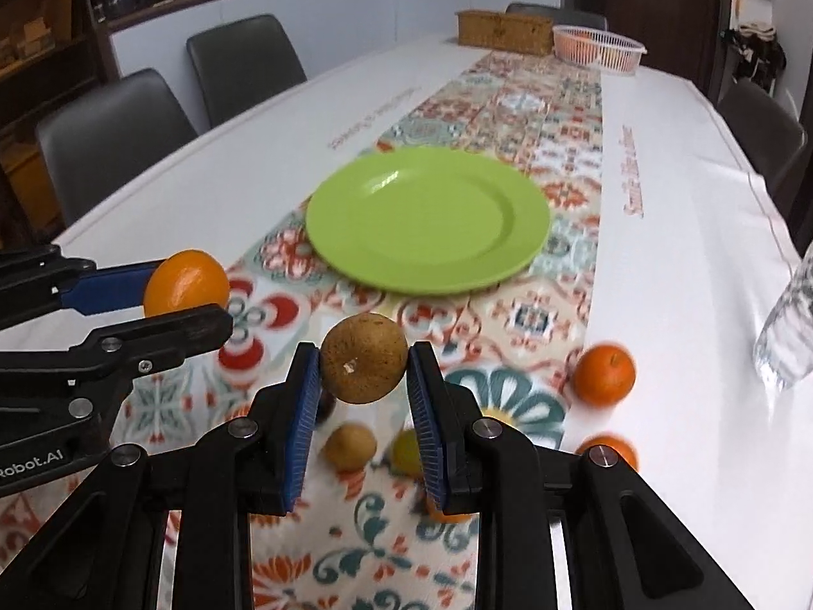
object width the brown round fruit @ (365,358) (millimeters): 25
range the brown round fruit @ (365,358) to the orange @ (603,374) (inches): 6.4
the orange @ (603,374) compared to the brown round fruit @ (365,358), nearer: brown round fruit
